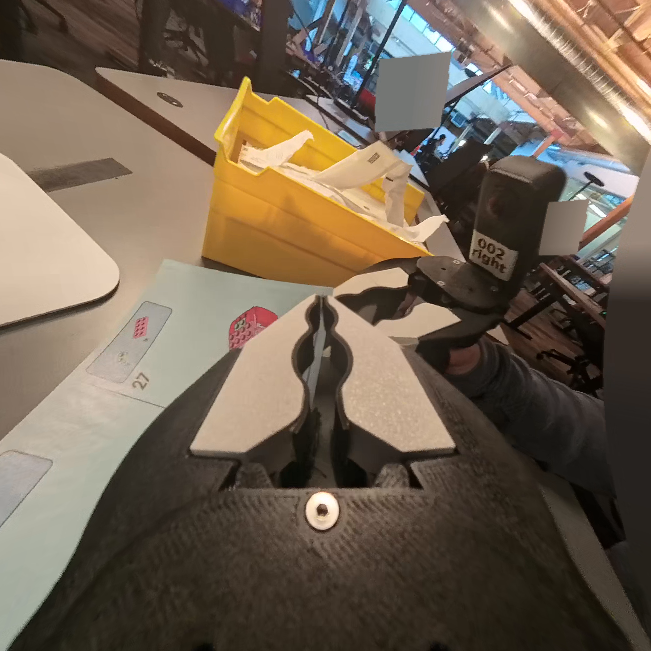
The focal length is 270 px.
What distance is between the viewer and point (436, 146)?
431.4 centimetres

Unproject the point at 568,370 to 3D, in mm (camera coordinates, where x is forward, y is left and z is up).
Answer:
(2990, -2660, -492)

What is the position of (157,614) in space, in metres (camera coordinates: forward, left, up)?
(0.039, 0.024, -0.041)

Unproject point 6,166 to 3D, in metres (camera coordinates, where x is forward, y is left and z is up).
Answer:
(0.195, 0.227, 0.113)

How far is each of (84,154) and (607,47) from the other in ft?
21.669

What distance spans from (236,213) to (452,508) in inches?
8.68

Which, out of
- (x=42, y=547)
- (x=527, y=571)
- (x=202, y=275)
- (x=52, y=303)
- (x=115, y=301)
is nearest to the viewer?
(x=527, y=571)

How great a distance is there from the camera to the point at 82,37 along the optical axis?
2.057 m

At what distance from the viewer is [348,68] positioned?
431.7cm

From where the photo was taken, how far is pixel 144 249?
21.6cm

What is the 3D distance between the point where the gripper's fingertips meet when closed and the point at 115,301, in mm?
137

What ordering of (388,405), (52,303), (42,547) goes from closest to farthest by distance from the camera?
(388,405), (42,547), (52,303)

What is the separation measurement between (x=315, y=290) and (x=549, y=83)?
22.240 ft

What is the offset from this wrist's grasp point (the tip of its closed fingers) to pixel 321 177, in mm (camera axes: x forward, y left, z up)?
(148, 4, 147)

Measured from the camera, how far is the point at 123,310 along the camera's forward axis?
6.84 inches

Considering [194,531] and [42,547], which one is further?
[42,547]

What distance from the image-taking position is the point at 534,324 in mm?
3814

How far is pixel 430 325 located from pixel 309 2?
249.48 inches

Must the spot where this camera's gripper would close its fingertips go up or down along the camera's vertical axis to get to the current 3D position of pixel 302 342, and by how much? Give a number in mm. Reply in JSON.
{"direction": "down", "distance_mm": 21}

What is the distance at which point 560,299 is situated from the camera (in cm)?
265.3

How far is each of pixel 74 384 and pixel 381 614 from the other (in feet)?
0.539

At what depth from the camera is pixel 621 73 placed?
3.912m

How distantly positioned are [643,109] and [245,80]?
683.5 cm

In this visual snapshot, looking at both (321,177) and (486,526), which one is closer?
(486,526)

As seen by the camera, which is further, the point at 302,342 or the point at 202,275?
the point at 202,275

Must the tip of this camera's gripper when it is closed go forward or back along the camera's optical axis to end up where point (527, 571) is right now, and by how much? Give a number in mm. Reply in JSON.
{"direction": "back", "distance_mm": 109}

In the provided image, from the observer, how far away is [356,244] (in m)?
0.241
